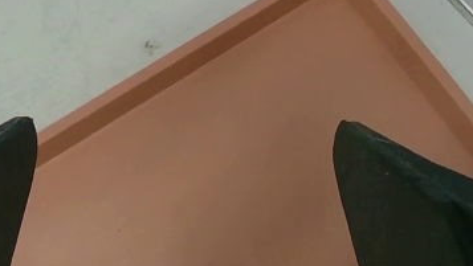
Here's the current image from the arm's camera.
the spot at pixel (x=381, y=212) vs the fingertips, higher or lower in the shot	Lower.
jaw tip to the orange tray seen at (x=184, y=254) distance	161 millimetres.
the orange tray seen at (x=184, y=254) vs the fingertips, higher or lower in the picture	Lower.
